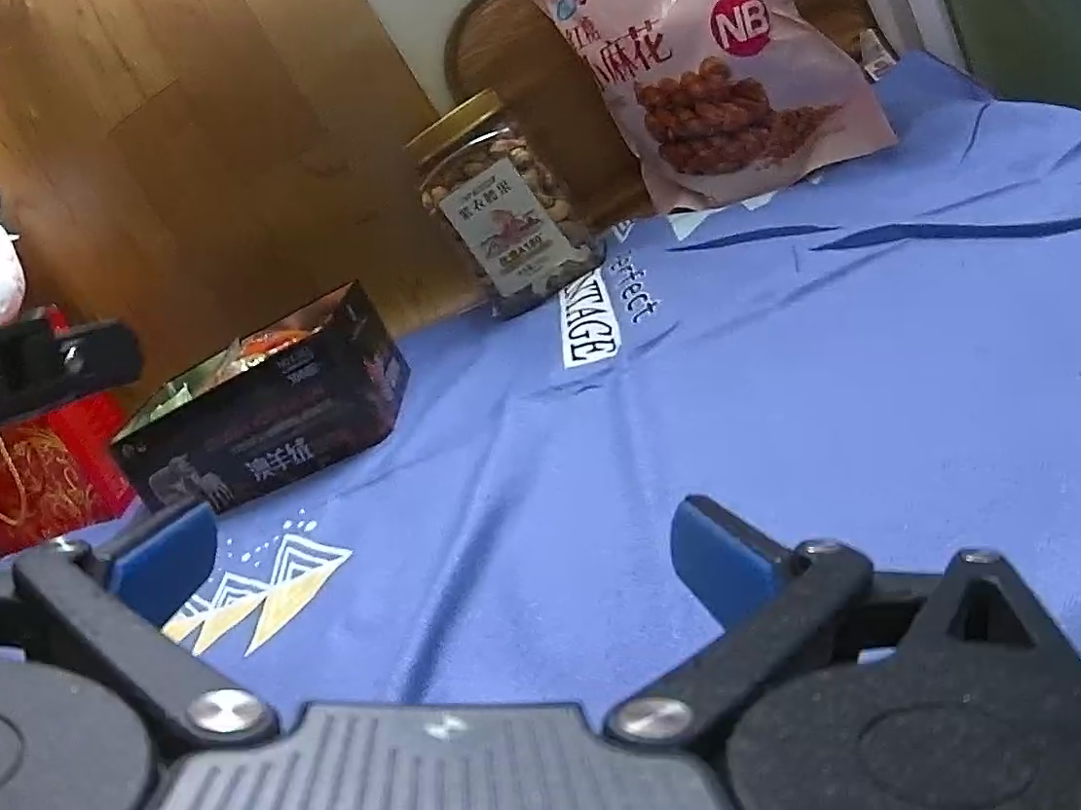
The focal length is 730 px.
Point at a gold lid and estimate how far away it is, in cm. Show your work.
Position in the image: (467, 117)
Endpoints: (411, 156), (498, 97)
Size in the image = √((498 − 411)² + (156 − 97)²) = 105 px
Real size ≈ 8.0 cm
Distance from the camera = focal length × real size / size in the image = 730 × 8.0 / 105 = 55.6 cm
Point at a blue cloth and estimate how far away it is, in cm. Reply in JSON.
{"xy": [976, 336], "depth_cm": 24.6}
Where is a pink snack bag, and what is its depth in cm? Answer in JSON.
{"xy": [722, 90], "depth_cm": 44.3}
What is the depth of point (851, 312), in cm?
30.8
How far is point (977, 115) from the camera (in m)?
0.36
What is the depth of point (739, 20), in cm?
40.8
